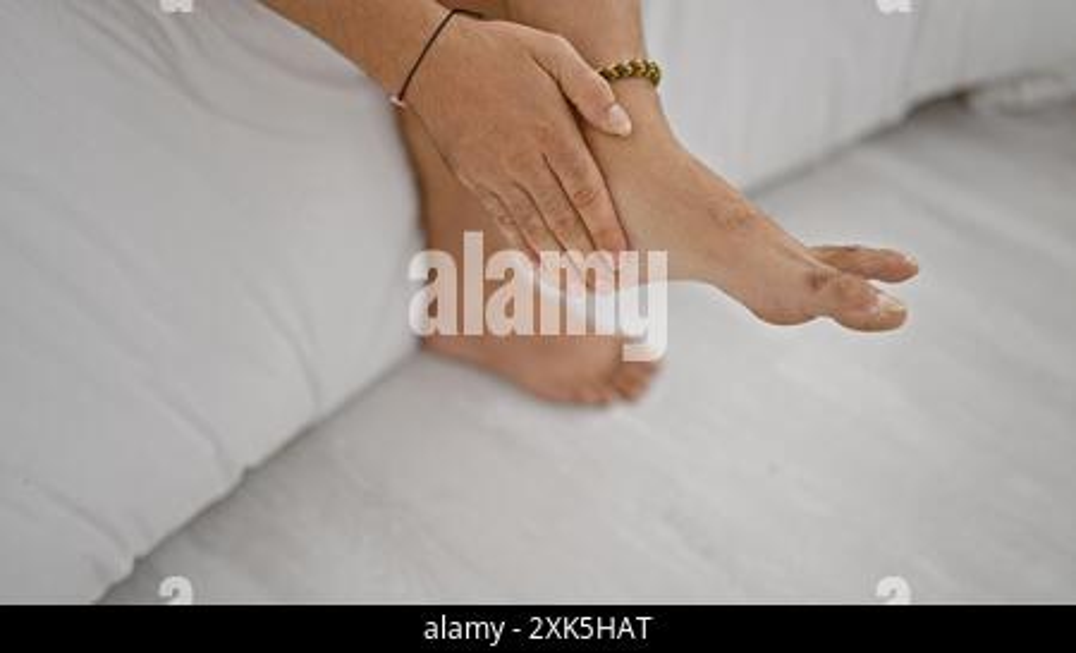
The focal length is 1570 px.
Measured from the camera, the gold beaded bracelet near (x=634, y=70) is 0.954 m away.
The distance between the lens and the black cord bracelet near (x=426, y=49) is 0.935 m.
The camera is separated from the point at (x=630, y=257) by 0.974 m.
